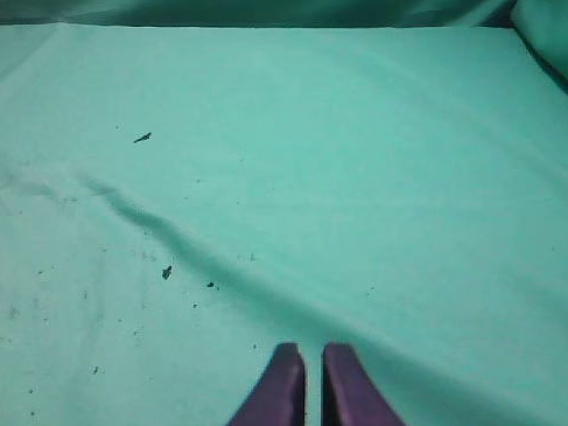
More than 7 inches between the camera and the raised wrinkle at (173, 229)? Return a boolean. True
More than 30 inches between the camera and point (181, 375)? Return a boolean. False
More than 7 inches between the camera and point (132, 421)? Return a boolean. True
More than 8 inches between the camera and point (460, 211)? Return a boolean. True
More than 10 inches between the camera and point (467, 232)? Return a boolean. True
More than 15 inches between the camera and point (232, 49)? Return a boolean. True
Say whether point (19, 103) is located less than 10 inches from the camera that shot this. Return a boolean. False
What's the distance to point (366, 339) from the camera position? Roughly 11 inches
